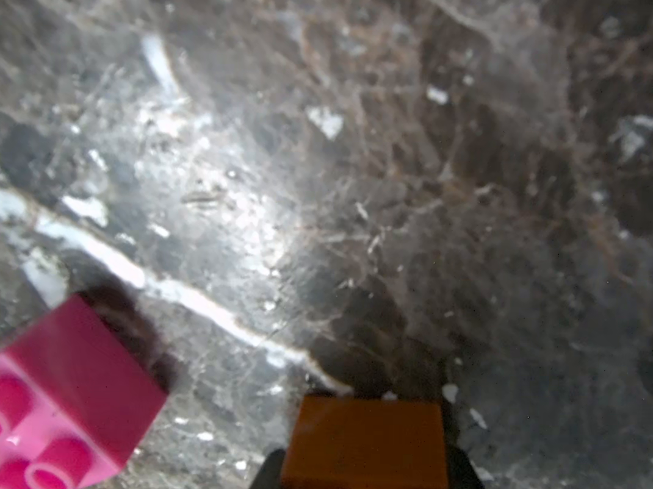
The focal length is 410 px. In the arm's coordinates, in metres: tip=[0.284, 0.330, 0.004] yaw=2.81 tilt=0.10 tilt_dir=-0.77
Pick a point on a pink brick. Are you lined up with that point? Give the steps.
Pink brick: at (48, 414)
Going straight down, the gripper lands at: (360, 469)
Offset right in the image ≈ -0.059 m
Offset up in the image ≈ 0.023 m
Image right, in the arm's axes = (cos(yaw), sin(yaw)) = (cos(2.81), sin(2.81)) = (-0.946, 0.326)
Image up, in the arm's axes = (-sin(yaw), cos(yaw)) = (-0.326, -0.946)
Move = offset right × image right + offset up × image up = -0.059 × (-0.946, 0.326) + 0.023 × (-0.326, -0.946) = (0.048, -0.041) m
Target = tip + move = (0.284, 0.330) + (0.048, -0.041) = (0.332, 0.289) m
Length of the move = √(0.048² + (-0.041)²) = 0.063 m
Lined up (within 0.02 m)? 0.063 ≥ 0.02, so no
